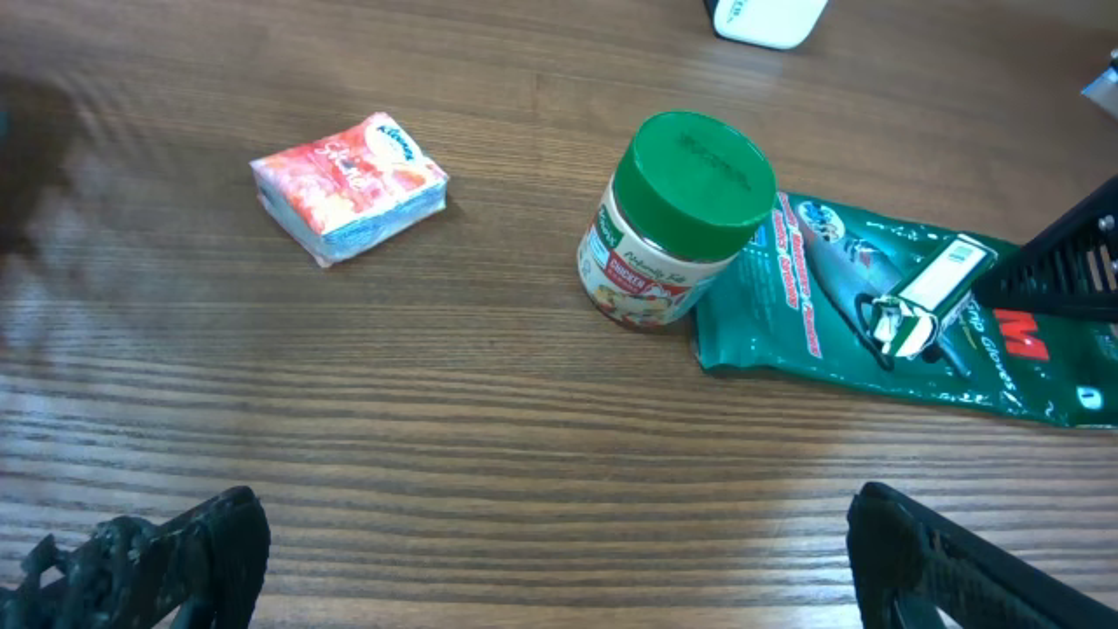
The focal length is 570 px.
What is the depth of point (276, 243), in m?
0.26
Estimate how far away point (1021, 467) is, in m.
0.31
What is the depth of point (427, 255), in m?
0.28
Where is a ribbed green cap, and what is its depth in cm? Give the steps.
Position in the image: (692, 180)
Edge pixels: (629, 149), (758, 222)
Size in the image = sqrt((758 - 629)^2 + (222 - 149)^2) = 148 px
Actual size ≈ 6.0 cm
Distance from the camera = focal length * actual size / size in the image = 570 * 6.0 / 148 = 23.1 cm
